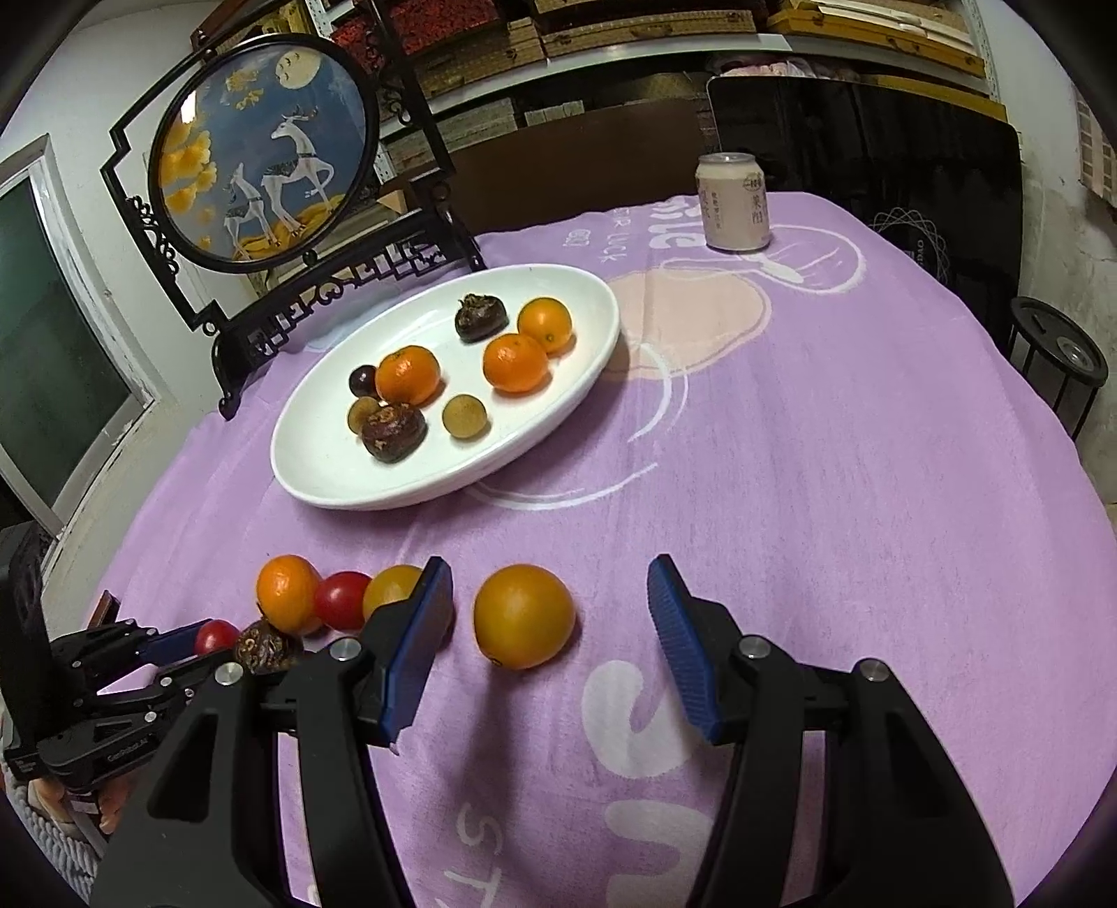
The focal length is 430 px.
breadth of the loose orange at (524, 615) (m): 0.036
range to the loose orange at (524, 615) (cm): 13.3
